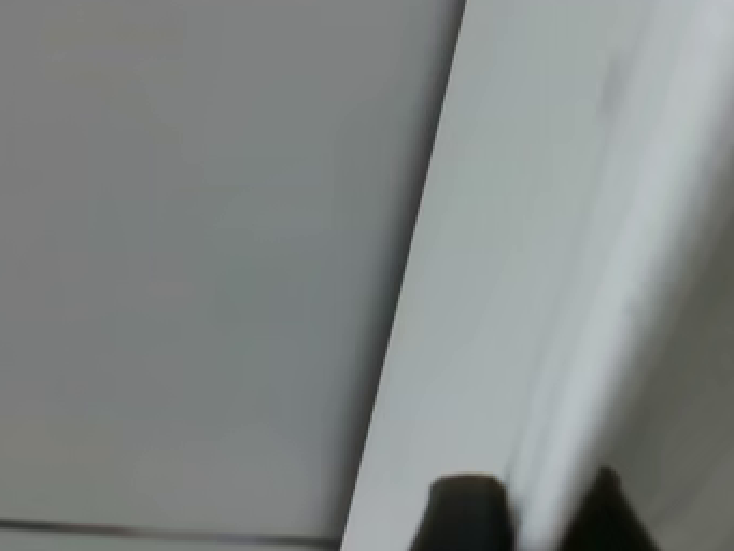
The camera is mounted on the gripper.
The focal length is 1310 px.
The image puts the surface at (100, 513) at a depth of 0.660m.
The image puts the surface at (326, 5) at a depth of 0.639m.
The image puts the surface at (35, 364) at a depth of 0.613m.
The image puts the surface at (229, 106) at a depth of 0.620m.
